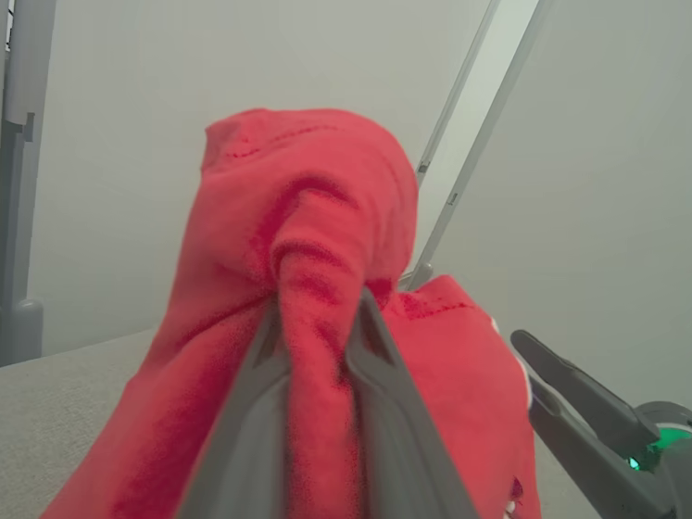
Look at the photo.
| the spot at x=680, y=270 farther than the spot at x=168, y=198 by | 0.204 metres |
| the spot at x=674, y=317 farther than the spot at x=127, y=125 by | 0.324 metres |
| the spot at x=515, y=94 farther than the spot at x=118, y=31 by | 0.529 metres |
